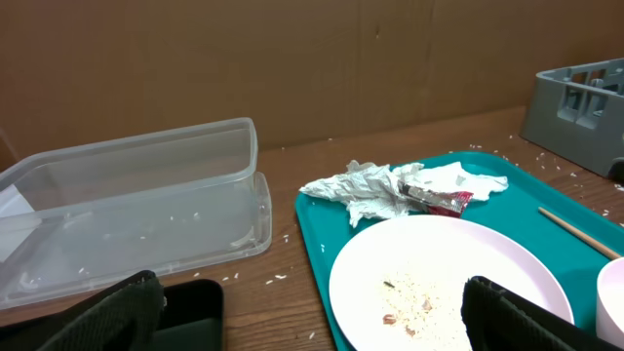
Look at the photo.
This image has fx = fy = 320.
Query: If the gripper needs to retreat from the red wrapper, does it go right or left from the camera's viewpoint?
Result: Left.
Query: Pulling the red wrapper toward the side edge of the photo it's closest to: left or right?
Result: Right.
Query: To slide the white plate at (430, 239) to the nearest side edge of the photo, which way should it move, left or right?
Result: Right.
